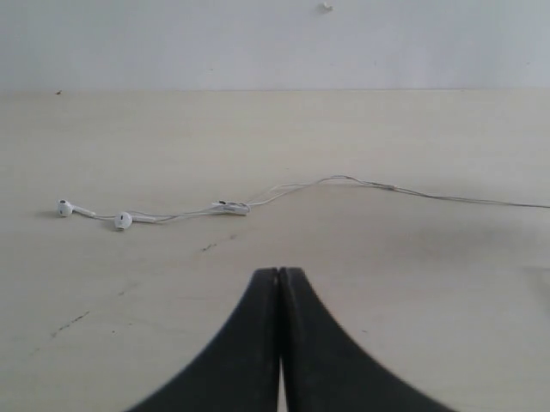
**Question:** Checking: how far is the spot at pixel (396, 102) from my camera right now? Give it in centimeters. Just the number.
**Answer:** 64.8

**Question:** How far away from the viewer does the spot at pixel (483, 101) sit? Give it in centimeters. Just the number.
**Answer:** 65.7

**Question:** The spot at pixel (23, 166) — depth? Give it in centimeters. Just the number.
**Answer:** 47.6

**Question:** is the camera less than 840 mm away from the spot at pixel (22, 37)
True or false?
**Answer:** True

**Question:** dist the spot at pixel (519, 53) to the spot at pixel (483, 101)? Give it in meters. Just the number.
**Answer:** 0.101

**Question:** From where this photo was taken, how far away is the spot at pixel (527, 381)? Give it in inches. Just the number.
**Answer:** 11.1

